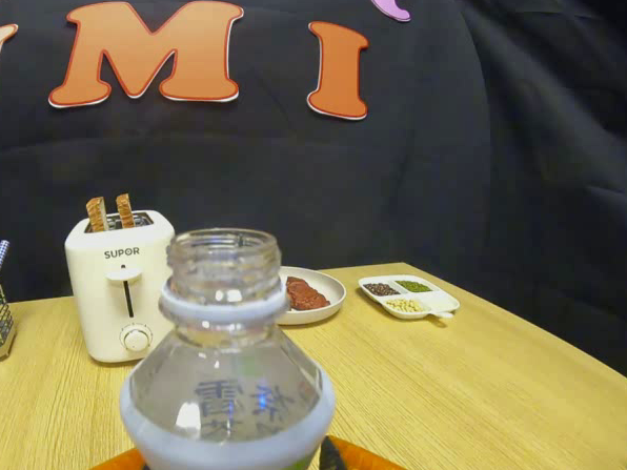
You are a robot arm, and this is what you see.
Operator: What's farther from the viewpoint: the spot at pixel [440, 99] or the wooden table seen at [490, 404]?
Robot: The spot at pixel [440, 99]
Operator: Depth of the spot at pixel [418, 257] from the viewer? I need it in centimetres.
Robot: 94.0 cm
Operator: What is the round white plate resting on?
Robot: The round white plate is resting on the wooden table.
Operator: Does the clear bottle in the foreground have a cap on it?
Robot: No, the bottle is open with no cap on it.
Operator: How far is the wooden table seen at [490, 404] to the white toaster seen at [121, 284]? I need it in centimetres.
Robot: 40.4 cm
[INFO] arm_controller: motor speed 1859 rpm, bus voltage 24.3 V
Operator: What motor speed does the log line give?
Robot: 1859 rpm
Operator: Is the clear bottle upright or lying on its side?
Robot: The clear bottle is upright.
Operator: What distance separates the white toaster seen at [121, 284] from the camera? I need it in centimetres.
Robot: 28.5 cm
